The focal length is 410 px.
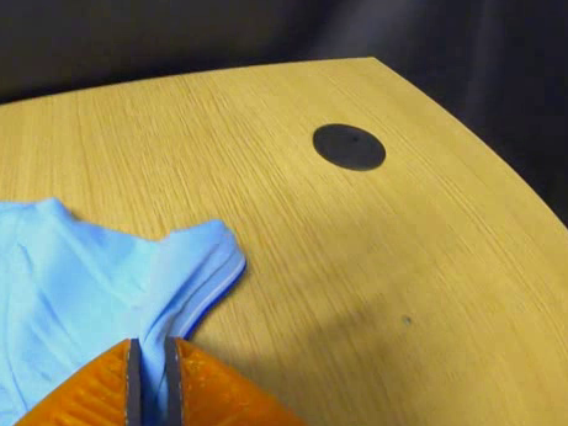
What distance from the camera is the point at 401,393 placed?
16.2 centimetres

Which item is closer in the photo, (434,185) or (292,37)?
(434,185)

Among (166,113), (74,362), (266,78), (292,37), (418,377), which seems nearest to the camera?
(74,362)

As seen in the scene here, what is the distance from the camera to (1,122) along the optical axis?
243 millimetres

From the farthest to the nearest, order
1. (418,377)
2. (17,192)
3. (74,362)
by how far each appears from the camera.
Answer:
(17,192)
(418,377)
(74,362)

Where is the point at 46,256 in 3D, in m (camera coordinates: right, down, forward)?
(-0.110, 0.026, 0.161)

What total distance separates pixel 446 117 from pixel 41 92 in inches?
14.69

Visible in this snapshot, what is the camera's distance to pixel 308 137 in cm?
28.5

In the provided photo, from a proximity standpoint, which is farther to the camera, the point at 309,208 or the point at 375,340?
the point at 309,208

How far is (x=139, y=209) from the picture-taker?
0.688 feet

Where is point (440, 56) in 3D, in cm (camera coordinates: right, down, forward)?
(25.4, -24.6, 51.7)

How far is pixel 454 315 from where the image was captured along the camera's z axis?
0.642 feet

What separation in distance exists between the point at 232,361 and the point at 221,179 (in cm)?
12.6

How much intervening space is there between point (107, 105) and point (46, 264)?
0.18m

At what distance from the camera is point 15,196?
0.647 feet

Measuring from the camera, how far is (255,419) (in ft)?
0.31

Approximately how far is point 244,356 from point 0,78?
0.995 feet

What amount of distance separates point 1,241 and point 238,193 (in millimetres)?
140

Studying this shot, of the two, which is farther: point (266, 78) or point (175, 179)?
point (266, 78)

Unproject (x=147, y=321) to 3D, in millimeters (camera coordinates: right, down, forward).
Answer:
(-53, 52, 149)

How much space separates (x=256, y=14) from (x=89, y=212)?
0.878 ft

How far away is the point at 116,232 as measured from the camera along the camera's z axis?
0.19 metres

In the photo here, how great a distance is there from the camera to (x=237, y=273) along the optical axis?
0.596 feet
